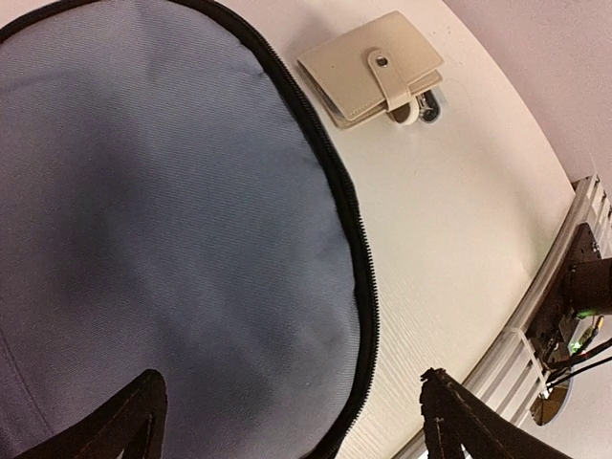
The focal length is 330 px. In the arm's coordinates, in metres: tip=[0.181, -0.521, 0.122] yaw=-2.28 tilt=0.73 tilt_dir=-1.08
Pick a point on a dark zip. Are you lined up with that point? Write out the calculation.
Dark zip: at (340, 184)
Where the gripper would land if lowered vertically: (242, 340)
Offset right in the image ≈ 0.031 m
Offset up in the image ≈ 0.082 m
Image right, in the arm's axes = (cos(yaw), sin(yaw)) = (cos(-2.28), sin(-2.28)) = (-0.651, -0.759)
Image up, in the arm's axes = (-sin(yaw), cos(yaw)) = (0.759, -0.651)
Move = offset right × image right + offset up × image up = 0.031 × (-0.651, -0.759) + 0.082 × (0.759, -0.651) = (0.042, -0.077) m
Goal = tip + move = (0.181, -0.521) + (0.042, -0.077) = (0.223, -0.598) m
Length of the move = √(0.042² + (-0.077)²) = 0.088 m
Lined up (within 0.02 m)? 0.088 ≥ 0.02, so no
